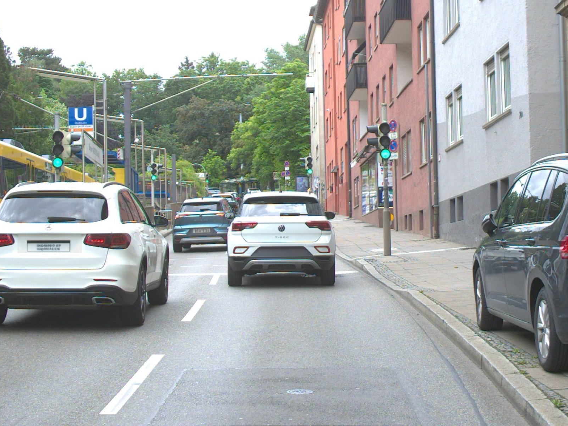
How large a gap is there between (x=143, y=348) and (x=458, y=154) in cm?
1952

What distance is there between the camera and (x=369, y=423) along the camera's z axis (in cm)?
830

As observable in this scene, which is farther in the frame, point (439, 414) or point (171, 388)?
point (171, 388)

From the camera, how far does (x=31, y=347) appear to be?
12251mm

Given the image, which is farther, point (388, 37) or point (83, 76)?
point (388, 37)

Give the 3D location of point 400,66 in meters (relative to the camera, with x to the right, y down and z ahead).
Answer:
(4.09, -5.09, 42.69)

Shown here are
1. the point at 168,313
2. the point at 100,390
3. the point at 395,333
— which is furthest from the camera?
the point at 168,313

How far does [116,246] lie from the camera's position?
12.6 m

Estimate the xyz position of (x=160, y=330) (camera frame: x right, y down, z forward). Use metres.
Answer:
(-1.39, 1.31, 13.69)

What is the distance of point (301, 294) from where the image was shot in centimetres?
1848

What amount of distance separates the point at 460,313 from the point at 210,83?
1156 inches

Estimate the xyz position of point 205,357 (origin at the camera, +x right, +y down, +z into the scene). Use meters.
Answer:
(-0.75, 1.36, 11.55)

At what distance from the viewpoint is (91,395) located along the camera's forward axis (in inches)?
368

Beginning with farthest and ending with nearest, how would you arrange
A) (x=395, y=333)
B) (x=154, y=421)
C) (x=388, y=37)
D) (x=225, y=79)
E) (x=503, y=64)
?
(x=388, y=37), (x=225, y=79), (x=503, y=64), (x=395, y=333), (x=154, y=421)

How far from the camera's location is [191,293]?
18.9m

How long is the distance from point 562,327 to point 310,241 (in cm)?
1011

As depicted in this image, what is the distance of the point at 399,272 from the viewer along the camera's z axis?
22135mm

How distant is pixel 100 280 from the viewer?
12.4m

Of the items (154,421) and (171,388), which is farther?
(171,388)

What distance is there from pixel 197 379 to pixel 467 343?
307cm

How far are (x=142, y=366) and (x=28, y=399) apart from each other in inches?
78.7

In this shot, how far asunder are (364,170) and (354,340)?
4496 cm

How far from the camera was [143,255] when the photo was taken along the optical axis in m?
13.0
